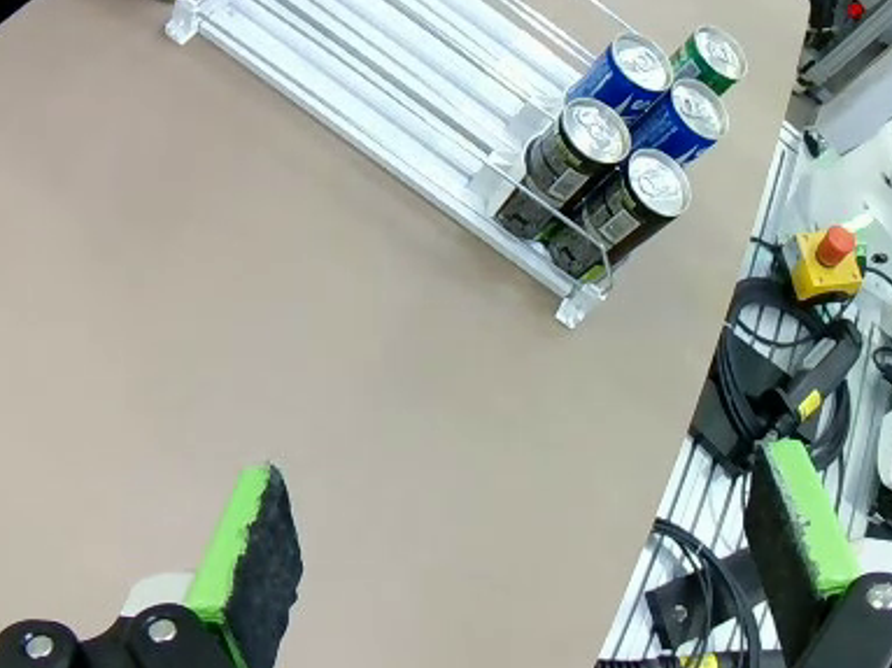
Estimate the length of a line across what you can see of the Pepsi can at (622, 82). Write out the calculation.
Actual size: about 5.1 cm
Endpoints: (598, 58), (649, 109)
Size in the image = sqrt((649 - 598)^2 + (109 - 58)^2) = 72 px
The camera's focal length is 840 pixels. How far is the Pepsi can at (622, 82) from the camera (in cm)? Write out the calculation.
Distance from the camera = focal length * actual size / size in the image = 840 * 5.1 / 72 = 59.5 cm
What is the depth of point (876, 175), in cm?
93.4
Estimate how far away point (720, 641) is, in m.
0.697
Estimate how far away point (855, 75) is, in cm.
240.1
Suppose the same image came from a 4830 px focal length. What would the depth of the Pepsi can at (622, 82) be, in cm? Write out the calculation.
Distance from the camera = focal length * actual size / size in the image = 4830 * 5.1 / 72 = 342.1 cm
